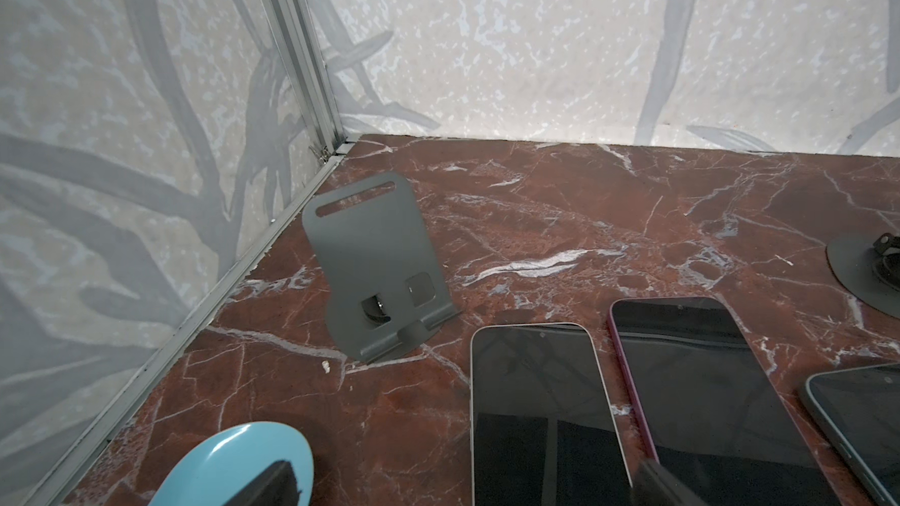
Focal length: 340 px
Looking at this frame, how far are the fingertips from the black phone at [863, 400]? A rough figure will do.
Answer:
about 9 inches
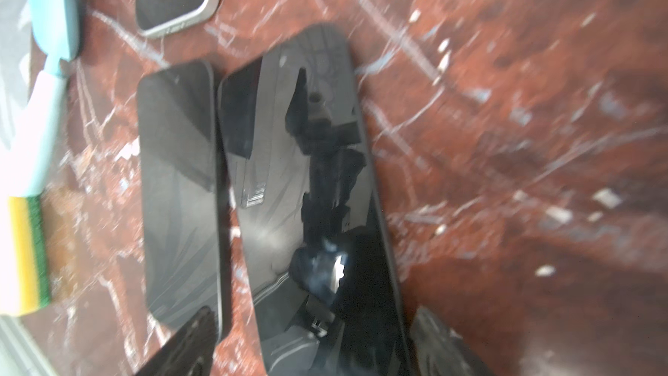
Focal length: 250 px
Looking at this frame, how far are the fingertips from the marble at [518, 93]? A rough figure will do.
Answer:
about 4 inches
